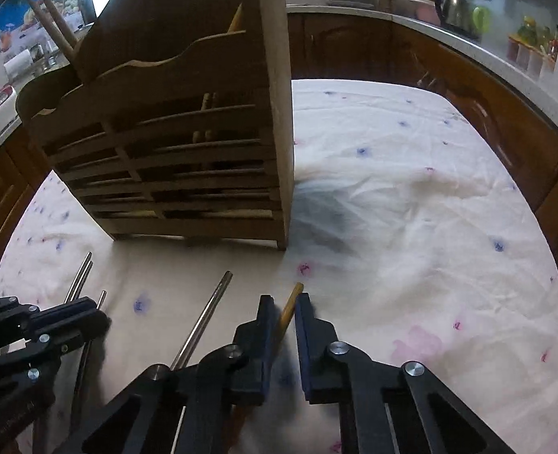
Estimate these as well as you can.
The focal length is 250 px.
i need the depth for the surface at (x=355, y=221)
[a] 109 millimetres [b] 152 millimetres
b

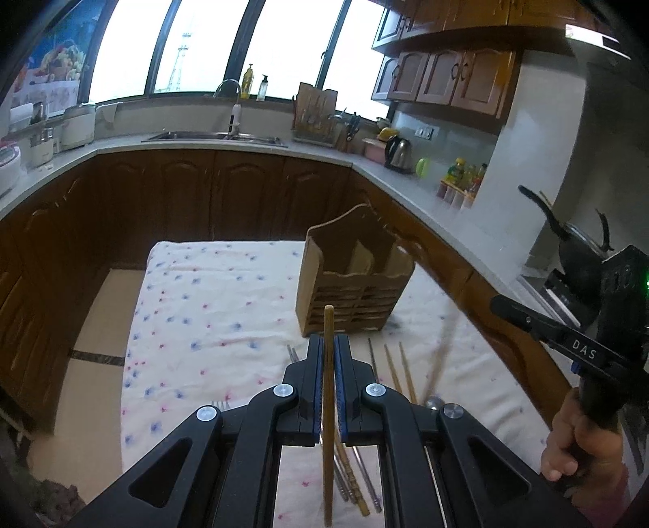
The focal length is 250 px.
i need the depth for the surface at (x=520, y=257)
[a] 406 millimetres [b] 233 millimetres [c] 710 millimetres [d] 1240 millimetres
c

